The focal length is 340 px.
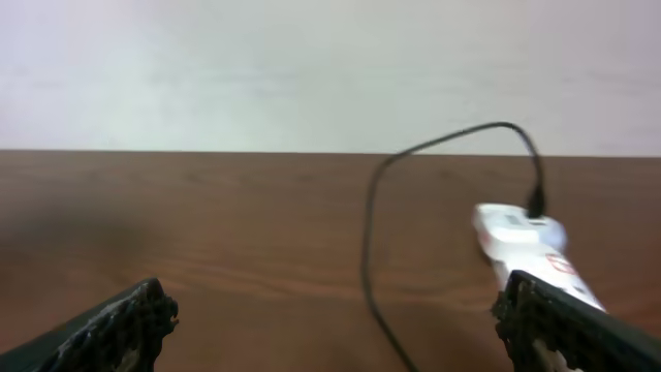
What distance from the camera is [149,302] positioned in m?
0.088

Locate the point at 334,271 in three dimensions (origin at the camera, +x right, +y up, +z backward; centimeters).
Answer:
(0.7, -9.3, -36.0)

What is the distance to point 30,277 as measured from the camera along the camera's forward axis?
0.382 metres

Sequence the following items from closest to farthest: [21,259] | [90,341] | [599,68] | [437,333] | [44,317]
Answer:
[90,341] → [437,333] → [44,317] → [21,259] → [599,68]

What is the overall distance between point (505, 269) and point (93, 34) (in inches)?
28.57

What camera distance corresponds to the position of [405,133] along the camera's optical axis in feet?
1.973

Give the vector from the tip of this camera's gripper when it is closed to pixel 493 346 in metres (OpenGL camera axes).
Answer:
(0.137, -0.099, -0.179)

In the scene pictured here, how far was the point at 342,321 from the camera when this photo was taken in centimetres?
30.2

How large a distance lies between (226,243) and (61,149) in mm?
549

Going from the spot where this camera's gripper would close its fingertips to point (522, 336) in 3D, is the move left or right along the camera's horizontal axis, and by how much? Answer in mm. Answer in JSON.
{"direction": "right", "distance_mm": 47}

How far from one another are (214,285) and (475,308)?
260 mm

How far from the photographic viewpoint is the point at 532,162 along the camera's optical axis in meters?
0.559

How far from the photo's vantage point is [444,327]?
11.48 inches

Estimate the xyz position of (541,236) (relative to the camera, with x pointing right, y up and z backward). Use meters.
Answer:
(0.204, -0.049, -0.316)

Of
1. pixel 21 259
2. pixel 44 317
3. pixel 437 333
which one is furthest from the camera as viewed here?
pixel 21 259

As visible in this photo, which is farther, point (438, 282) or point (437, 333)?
point (438, 282)

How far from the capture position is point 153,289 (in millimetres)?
91

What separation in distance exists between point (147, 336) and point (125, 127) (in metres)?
0.689

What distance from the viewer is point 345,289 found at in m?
0.335

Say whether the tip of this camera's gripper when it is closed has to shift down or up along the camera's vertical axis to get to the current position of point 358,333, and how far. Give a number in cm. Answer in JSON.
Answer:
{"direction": "down", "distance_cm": 9.5}

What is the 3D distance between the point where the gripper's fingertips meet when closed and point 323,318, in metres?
0.229

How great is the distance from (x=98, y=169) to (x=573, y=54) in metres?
0.842

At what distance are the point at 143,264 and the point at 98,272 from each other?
48mm

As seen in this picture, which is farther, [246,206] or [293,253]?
[246,206]

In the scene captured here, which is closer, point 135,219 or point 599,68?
point 135,219

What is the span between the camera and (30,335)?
1.022 feet

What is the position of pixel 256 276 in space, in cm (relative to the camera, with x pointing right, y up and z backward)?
(-7.6, -9.9, -36.1)
